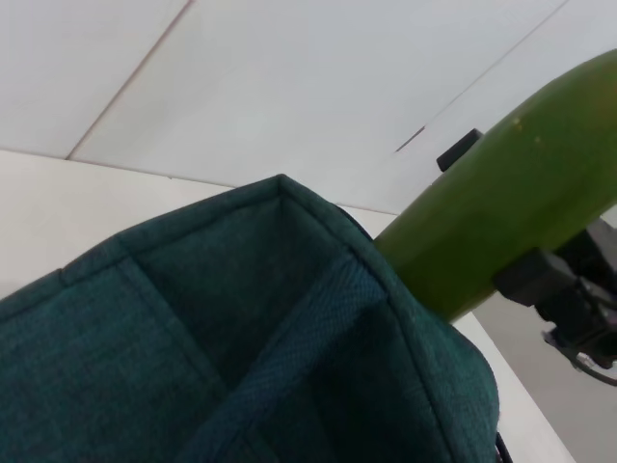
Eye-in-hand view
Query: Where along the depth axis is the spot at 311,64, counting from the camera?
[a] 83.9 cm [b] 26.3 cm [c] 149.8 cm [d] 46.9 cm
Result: d
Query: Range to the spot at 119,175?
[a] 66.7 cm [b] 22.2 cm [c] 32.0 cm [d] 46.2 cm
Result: d
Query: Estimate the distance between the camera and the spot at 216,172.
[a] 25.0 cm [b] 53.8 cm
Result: b
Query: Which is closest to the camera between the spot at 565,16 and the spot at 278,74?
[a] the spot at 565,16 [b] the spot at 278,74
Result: b
